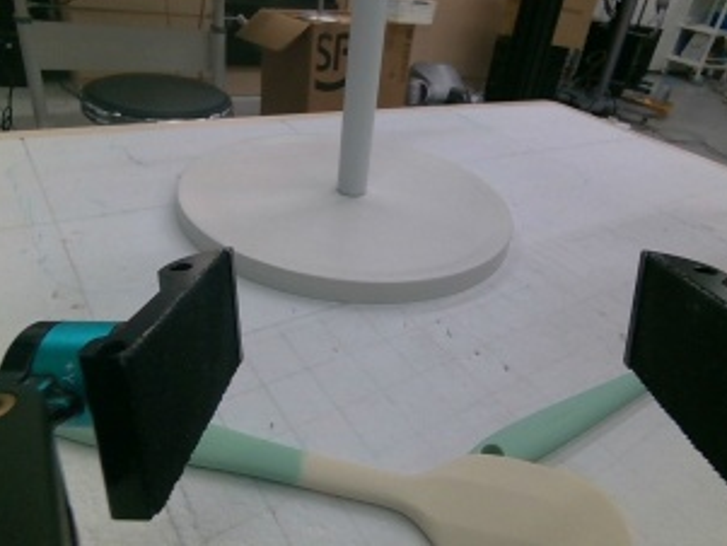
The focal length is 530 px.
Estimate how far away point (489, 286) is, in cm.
28.5
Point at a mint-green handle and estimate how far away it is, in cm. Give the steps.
Pixel: (542, 431)
Edge pixels: (552, 407), (569, 441)
Span in the image = sqrt((569 - 552)**2 + (441 - 407)**2) = 38 px
Real span ~ 1.4 cm
Depth = focal length * real span / span in the image = 530 * 1.4 / 38 = 19.5 cm
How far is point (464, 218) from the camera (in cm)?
32.7
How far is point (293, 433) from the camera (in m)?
0.184
